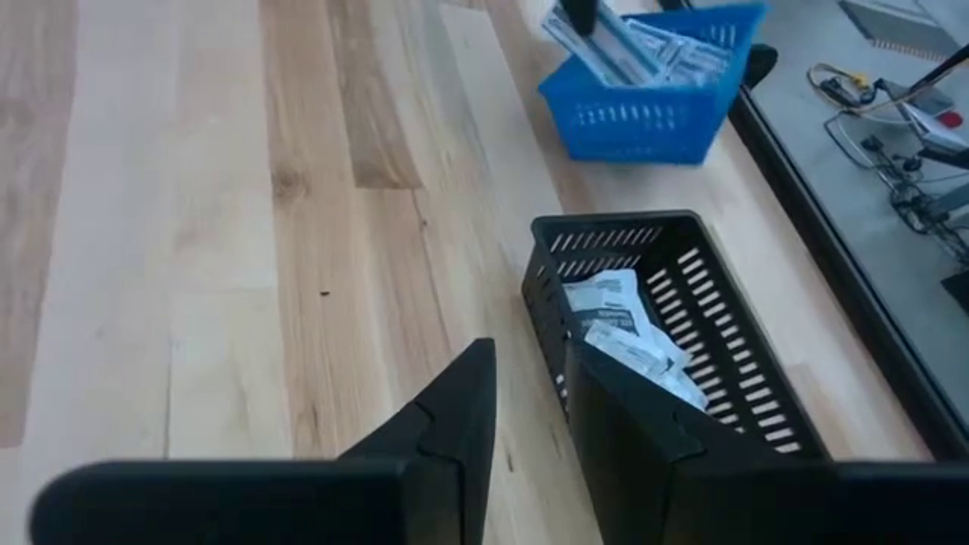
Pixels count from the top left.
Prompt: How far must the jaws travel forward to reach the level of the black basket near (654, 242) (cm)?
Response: Around 17.7 cm.

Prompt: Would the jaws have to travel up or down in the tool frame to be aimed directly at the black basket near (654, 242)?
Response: Down.

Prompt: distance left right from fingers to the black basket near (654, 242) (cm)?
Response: 8.8 cm right.

